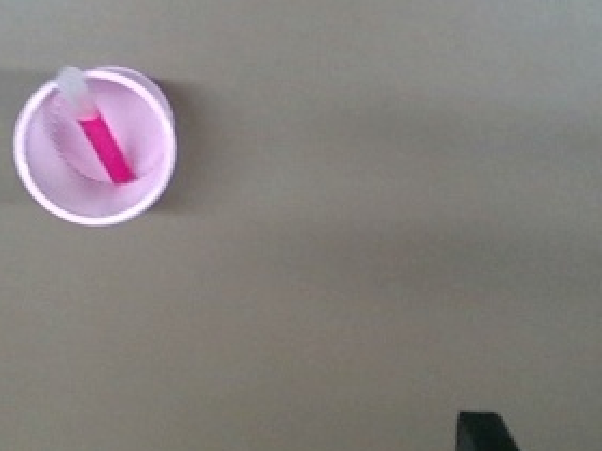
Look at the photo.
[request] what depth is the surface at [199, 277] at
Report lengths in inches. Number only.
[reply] 24
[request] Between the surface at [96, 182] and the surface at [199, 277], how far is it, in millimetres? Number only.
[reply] 100
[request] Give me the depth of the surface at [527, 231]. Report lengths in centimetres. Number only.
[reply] 62
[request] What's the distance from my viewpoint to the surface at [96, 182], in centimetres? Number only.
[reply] 56
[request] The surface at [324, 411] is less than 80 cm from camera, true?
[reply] yes
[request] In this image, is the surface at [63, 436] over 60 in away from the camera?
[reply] no
